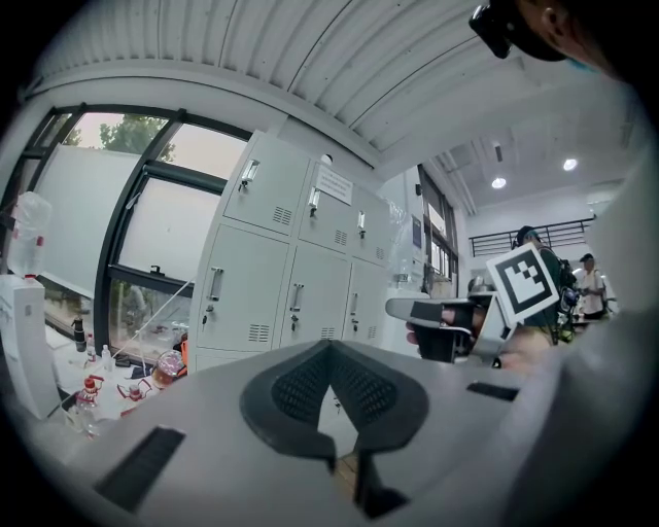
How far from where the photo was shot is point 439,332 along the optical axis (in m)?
0.16

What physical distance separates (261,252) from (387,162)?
69.16 inches

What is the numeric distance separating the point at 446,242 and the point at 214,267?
14.790 feet

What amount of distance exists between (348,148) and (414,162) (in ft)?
2.41

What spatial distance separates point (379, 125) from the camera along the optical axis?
1300 millimetres

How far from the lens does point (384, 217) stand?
943 millimetres

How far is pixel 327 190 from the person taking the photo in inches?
28.44

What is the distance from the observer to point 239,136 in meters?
1.12

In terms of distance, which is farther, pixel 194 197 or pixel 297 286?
pixel 194 197

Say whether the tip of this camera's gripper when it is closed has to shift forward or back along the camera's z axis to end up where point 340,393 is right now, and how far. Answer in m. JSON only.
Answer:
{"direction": "back", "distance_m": 0.023}

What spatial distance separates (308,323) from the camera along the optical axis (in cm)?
60.7

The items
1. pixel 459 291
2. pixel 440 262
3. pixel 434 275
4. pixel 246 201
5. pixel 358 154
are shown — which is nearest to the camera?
pixel 246 201

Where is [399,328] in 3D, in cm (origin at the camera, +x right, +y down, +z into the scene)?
(41.5, 38.6, 83.5)

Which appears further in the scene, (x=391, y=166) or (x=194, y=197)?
(x=391, y=166)

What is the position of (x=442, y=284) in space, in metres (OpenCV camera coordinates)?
(1.861, 0.343, 2.215)

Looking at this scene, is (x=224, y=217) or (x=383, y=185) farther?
(x=383, y=185)

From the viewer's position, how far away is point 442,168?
138.35 inches

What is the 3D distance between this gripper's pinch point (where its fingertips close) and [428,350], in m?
0.15

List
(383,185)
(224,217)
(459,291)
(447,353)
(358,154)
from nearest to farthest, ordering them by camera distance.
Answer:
(447,353) → (224,217) → (358,154) → (383,185) → (459,291)

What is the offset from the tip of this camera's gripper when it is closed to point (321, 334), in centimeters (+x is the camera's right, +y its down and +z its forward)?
(-3.8, 24.9, 52.4)

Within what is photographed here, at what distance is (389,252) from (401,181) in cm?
173.4

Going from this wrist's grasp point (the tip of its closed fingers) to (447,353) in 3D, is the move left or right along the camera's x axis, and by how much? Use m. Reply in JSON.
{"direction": "right", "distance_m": 0.141}

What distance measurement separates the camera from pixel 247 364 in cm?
6.7

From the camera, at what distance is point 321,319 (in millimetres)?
642

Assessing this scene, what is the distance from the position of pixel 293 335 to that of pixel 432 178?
5305mm

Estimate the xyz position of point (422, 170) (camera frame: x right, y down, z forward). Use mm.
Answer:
(2525, -2521, 3447)

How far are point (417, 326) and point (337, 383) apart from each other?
0.464 ft
